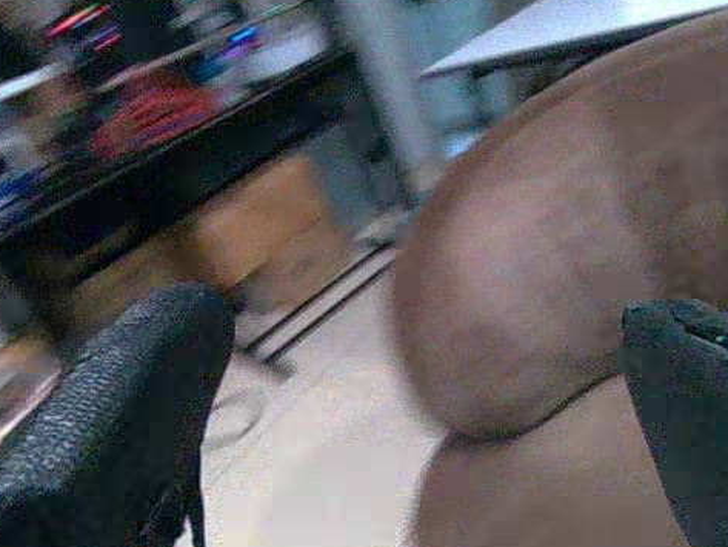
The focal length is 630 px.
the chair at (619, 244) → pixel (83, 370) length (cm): 74.6
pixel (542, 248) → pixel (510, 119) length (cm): 17.7
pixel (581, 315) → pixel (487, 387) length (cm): 14.7
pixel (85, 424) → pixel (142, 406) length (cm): 0.7
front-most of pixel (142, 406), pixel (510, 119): pixel (142, 406)
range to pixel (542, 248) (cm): 73.7
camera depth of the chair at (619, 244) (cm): 73.6
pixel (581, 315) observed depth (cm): 75.2
